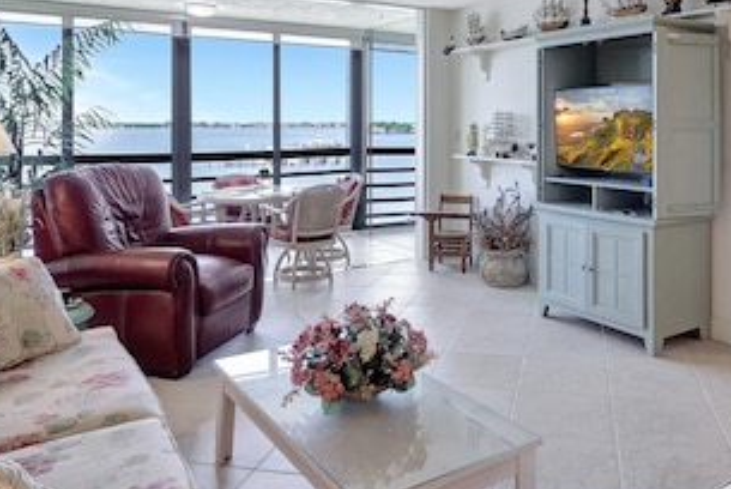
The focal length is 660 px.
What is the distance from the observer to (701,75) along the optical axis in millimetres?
3479

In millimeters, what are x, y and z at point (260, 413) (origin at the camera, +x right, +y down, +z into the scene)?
(-305, 499, 2219)

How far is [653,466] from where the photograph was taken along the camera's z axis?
2486 mm

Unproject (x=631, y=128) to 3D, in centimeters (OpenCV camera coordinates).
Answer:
(163, -71, 378)

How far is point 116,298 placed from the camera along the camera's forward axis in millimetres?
3608

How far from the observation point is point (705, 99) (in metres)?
3.52

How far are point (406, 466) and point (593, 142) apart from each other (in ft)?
9.55

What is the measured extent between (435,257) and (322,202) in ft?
4.26

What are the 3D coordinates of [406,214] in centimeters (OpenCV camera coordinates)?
(55, -42, 840)

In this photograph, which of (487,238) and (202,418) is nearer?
(202,418)

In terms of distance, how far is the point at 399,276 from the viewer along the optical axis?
5742mm

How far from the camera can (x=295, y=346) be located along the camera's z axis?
225cm

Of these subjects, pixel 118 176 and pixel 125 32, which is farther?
pixel 125 32

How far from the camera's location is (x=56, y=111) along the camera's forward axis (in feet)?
18.1

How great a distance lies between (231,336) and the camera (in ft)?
13.6

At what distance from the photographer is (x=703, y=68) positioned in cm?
348

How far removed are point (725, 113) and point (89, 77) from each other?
5.48 m

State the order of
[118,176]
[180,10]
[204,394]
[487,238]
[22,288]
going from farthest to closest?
[180,10] > [487,238] > [118,176] > [204,394] > [22,288]

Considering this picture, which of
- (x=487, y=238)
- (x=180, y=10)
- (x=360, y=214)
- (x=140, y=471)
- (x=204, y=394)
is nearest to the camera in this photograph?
(x=140, y=471)

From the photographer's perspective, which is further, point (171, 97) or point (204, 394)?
point (171, 97)

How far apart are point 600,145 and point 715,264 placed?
39.4 inches

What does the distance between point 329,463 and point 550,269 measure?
284 centimetres

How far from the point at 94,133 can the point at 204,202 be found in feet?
4.30
